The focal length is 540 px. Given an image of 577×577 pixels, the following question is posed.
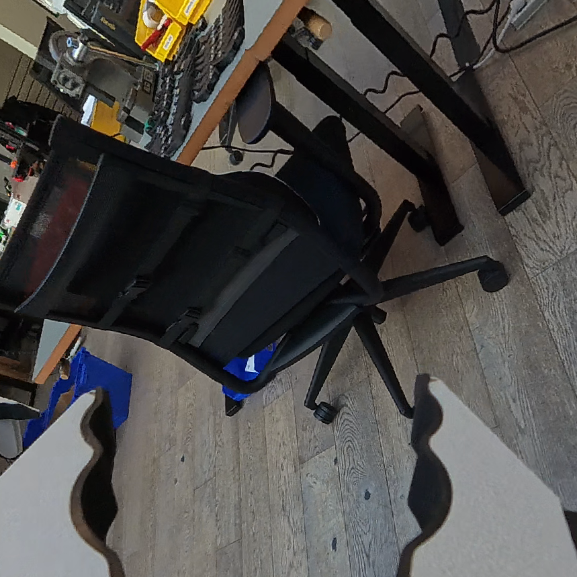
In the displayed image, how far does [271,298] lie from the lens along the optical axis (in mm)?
1177

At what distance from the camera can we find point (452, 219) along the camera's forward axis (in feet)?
5.14

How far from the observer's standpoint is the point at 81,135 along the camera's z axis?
79.4cm

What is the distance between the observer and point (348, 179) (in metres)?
1.17

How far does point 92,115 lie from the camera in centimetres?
170.9

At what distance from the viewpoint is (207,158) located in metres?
3.58

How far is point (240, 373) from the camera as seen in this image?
81.97 inches

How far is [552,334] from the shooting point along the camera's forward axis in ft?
3.92

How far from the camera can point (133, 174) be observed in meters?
0.85
